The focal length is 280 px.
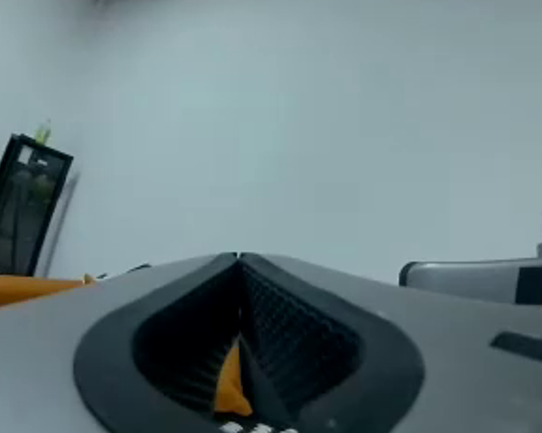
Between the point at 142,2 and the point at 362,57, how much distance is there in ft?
6.540

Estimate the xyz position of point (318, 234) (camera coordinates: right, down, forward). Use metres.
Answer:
(0.165, 0.064, 1.022)

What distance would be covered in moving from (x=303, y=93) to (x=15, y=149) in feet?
5.733

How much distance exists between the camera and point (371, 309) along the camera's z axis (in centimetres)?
7.7

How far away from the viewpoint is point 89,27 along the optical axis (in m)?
2.017

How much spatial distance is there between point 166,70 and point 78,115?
0.936 m

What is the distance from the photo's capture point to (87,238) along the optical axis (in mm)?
1504

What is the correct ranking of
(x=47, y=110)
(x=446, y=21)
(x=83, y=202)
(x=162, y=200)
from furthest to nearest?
1. (x=47, y=110)
2. (x=83, y=202)
3. (x=162, y=200)
4. (x=446, y=21)

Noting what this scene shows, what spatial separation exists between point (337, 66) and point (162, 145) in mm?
945

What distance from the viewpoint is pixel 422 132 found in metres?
0.910

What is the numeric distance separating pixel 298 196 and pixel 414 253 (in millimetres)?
437

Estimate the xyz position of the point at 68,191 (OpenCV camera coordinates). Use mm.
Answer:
(-1347, -90, 1663)

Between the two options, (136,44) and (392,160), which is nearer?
(392,160)

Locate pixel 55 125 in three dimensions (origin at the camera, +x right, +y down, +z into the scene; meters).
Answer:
(-1.836, -0.658, 1.935)

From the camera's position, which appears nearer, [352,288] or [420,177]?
[352,288]

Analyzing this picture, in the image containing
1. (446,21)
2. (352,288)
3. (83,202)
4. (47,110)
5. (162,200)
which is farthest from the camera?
(47,110)

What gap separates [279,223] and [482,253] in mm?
675

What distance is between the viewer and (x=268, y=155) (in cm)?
113.3

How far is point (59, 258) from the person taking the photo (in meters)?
1.591

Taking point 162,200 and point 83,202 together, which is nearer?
point 162,200

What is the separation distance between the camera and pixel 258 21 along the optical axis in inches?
48.88

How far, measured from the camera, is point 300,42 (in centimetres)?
113.2

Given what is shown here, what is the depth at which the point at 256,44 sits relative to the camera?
4.016 ft
